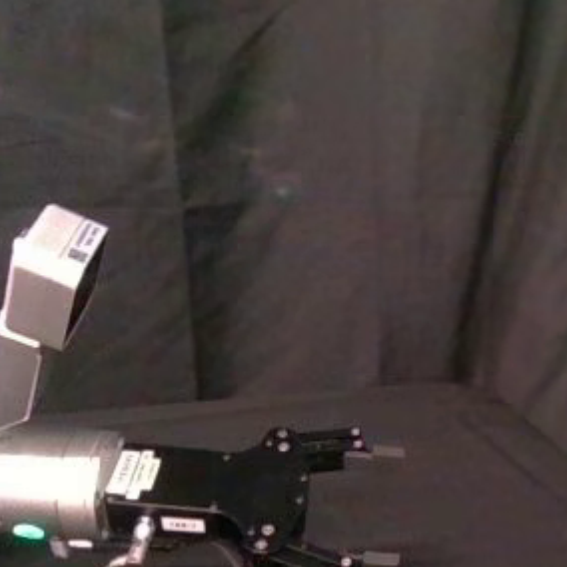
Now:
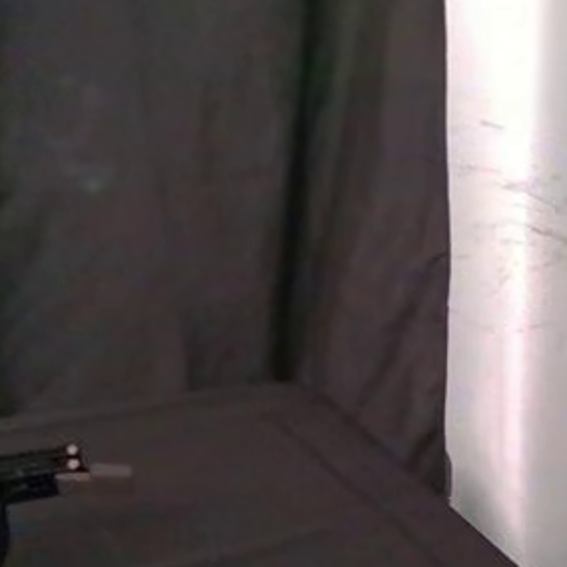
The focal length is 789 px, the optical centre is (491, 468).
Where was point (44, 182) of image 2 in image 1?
[282, 195]
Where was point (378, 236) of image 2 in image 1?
[559, 253]
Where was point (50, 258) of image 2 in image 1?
[278, 261]
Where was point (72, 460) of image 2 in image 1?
[357, 440]
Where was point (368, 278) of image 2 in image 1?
[546, 291]
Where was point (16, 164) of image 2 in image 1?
[262, 179]
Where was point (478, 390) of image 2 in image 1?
out of view
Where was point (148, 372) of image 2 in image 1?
[347, 367]
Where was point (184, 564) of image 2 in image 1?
[403, 540]
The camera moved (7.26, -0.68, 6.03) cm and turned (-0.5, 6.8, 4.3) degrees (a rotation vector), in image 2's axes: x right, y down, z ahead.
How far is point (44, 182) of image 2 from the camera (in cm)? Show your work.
Same point in image 1: (282, 195)
Lens distortion: small
Without the rotation = (282, 195) rotated by (0.5, -6.8, -4.3) degrees = (156, 197)
Disparity in x = 156 - 44 = 112 px
Pixels from centre = 156 - 491 = -335 px
Depth = (focal length × move right - pixels from centre × move ahead) / disparity = (789 × 7.26 - (-335) × 6.03) / 112 = (5728.14 - (-2020.05)) / 112 = 7748.19 / 112 = 69.2 cm
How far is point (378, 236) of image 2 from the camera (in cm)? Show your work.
Same point in image 1: (559, 253)
Lens distortion: small
Without the rotation = (559, 253) rotated by (0.5, -6.8, -4.3) degrees = (449, 245)
Disparity in x = 449 - 378 = 71 px
Pixels from centre = 449 - 491 = -42 px
Depth = (focal length × move right - pixels from centre × move ahead) / disparity = (789 × 7.26 - (-42) × 6.03) / 71 = (5728.14 - (-253.26)) / 71 = 5981.4 / 71 = 84.2 cm
